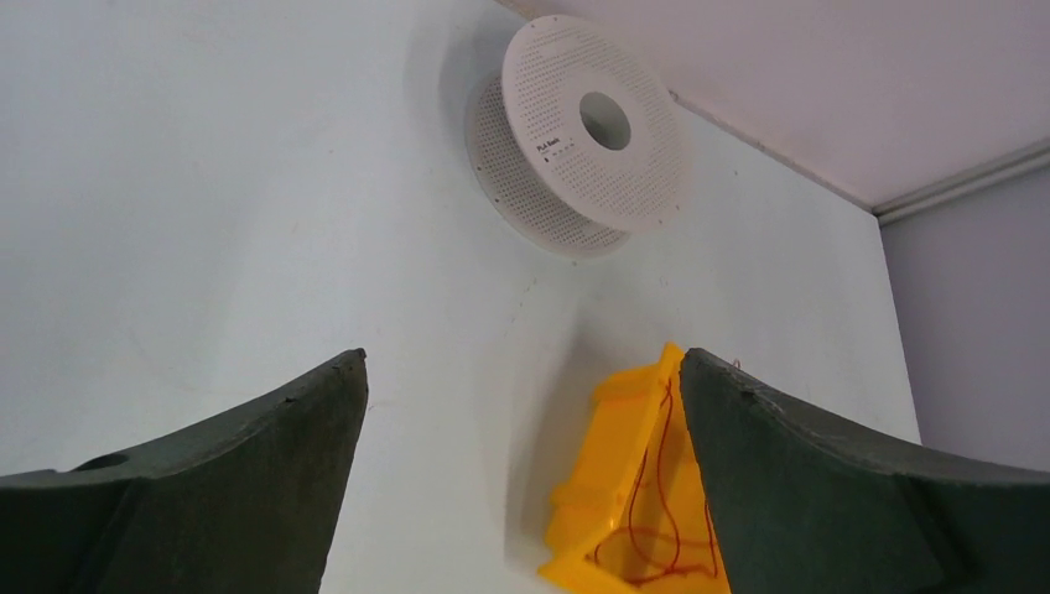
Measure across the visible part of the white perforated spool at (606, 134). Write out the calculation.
Real span ≈ 18.6 cm
Opposite edges: (507, 53), (680, 194)
Span in the image = sqrt((680 - 507)^2 + (194 - 53)^2) = 223 px
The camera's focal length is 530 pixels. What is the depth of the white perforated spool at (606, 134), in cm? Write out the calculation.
Depth = focal length * real span / span in the image = 530 * 18.6 / 223 = 44.2 cm
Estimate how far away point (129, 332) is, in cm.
28.2
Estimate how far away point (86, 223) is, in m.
0.285
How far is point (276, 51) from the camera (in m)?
0.371
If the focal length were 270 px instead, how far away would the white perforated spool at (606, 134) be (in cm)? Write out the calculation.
Depth = focal length * real span / span in the image = 270 * 18.6 / 223 = 22.5 cm
